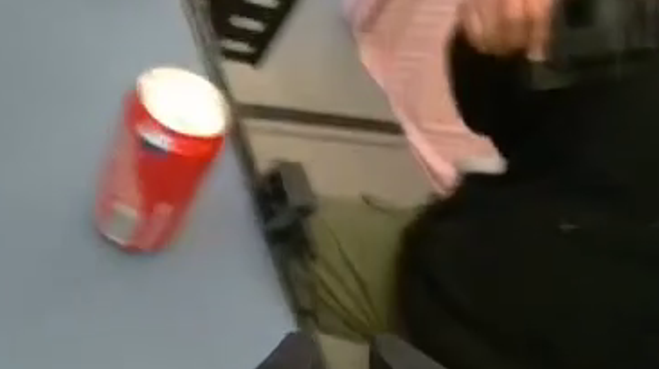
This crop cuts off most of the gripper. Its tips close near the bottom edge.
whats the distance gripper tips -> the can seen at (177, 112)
27.8 cm

